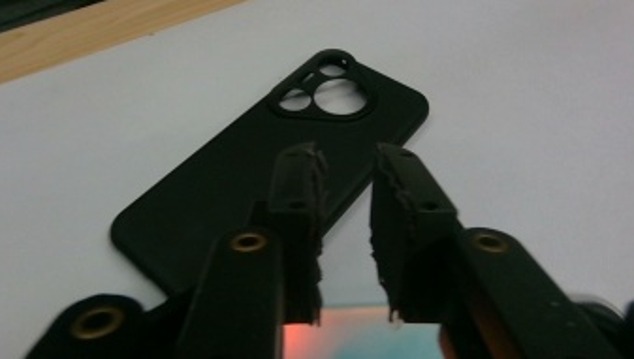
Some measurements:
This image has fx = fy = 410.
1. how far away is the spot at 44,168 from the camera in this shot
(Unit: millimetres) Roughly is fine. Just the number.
207
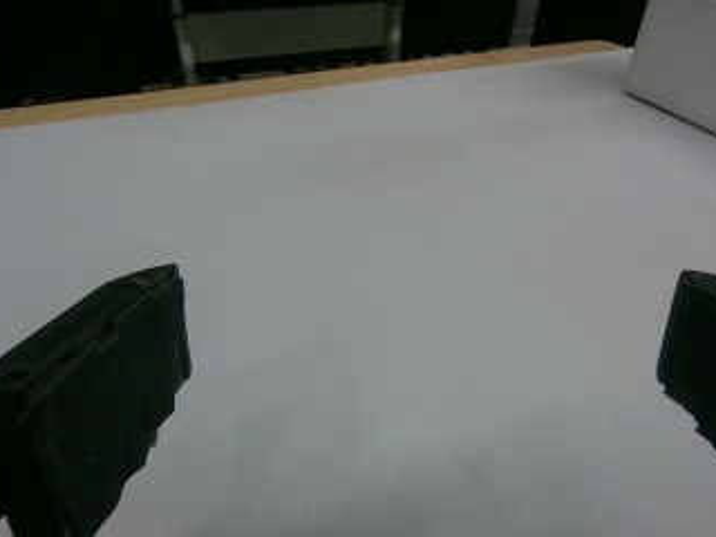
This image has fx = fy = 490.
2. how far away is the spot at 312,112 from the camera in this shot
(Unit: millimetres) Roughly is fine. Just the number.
400
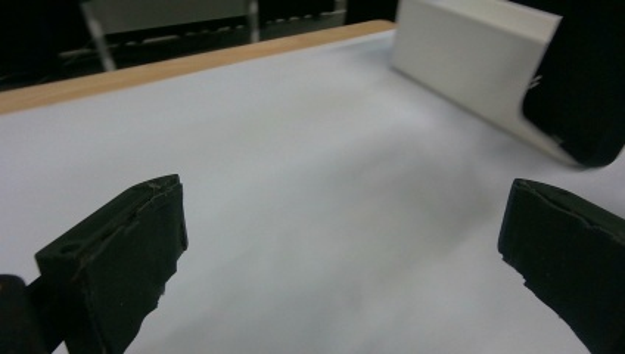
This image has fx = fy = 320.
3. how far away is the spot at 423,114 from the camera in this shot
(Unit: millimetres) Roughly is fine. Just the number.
360
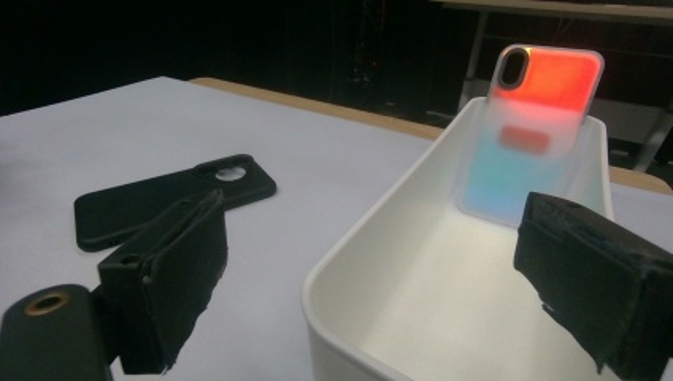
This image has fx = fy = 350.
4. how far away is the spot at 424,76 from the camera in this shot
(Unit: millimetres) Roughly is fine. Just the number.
1719
